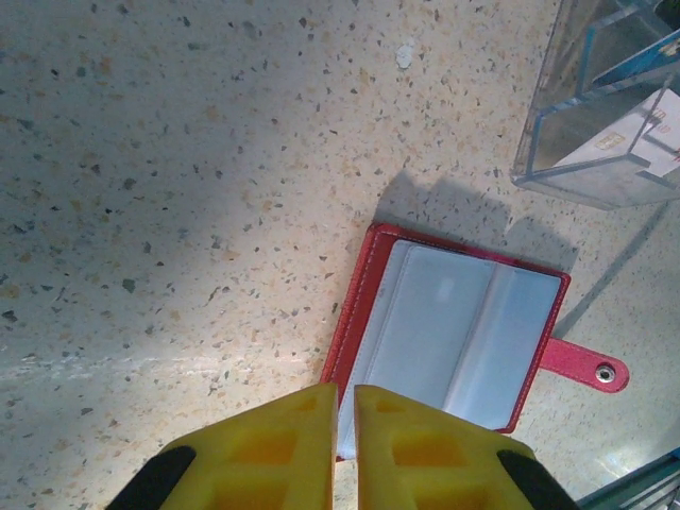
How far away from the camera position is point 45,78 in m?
0.094

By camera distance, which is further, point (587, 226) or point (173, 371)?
point (587, 226)

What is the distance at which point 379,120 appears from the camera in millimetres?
146

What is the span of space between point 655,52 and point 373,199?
0.123 meters

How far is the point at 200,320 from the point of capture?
132 millimetres

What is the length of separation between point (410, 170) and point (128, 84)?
10.0 cm

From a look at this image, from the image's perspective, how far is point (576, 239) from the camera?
9.64 inches

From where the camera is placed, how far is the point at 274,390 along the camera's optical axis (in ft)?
0.512

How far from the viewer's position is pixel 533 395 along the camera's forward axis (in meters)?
0.275

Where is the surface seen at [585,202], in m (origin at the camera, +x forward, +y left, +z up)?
(0.230, -0.138, 0.029)

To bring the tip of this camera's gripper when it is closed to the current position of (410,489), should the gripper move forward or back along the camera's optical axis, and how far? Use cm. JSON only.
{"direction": "back", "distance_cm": 3.8}

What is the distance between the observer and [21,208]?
9.9 centimetres

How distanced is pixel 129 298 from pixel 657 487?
27.66 inches

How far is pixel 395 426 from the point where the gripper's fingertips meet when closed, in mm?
25

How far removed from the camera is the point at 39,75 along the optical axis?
9.4 cm

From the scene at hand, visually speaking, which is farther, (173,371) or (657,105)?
(657,105)

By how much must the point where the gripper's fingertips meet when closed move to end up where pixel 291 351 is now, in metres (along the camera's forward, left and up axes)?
(0.062, 0.019, -0.002)

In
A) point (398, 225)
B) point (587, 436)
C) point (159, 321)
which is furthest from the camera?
point (587, 436)

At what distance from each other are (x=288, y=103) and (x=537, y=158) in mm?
121

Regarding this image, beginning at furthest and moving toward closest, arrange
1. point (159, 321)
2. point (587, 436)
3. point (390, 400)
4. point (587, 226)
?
point (587, 436) > point (587, 226) > point (159, 321) > point (390, 400)

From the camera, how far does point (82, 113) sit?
0.100 m

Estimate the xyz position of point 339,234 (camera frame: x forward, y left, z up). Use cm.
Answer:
(15.1, 0.0, 0.7)

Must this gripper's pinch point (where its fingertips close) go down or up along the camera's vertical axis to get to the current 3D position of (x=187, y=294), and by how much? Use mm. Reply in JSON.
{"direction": "up", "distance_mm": 22}

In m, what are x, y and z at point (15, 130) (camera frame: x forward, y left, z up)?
(0.094, 0.075, 0.029)

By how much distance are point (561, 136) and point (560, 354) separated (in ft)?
0.452

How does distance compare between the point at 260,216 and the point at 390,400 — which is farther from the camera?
the point at 260,216

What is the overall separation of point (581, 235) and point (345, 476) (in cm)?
19.1
